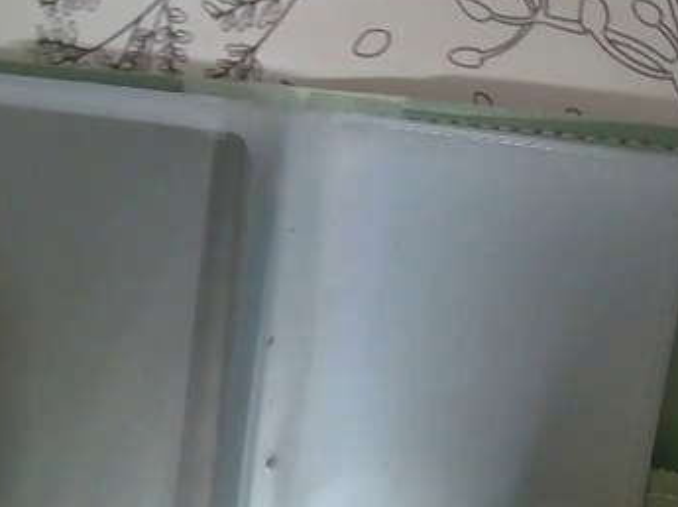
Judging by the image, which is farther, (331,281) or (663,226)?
(331,281)

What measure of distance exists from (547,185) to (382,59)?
0.121 ft

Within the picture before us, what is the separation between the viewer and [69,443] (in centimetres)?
13.9

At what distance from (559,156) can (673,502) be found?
0.048 meters

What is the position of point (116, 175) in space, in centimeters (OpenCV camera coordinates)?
(-3.6, -1.3, 13.1)

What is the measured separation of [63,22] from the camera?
150 mm

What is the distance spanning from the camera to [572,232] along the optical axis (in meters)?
0.101

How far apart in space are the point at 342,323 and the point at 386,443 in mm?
19

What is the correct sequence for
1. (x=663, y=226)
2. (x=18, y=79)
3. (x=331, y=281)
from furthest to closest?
(x=18, y=79) > (x=331, y=281) > (x=663, y=226)

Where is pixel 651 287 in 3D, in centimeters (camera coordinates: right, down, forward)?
(4.1, 0.4, 9.6)

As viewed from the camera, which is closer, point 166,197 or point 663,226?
point 663,226

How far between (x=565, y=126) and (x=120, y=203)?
0.238 ft

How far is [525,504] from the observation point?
10.4 cm

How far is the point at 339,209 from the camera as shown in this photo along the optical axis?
0.118 metres

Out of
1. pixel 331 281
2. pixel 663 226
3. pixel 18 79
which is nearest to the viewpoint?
pixel 663 226

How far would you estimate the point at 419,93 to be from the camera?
4.75 inches

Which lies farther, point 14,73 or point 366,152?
point 14,73

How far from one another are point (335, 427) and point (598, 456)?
0.133 ft

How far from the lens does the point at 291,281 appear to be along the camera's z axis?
12.2cm

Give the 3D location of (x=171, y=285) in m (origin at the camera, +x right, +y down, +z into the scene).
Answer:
(-0.027, 0.005, 0.128)

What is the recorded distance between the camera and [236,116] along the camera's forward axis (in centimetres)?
12.3

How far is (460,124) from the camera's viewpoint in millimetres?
112

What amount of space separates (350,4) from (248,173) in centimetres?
3.2
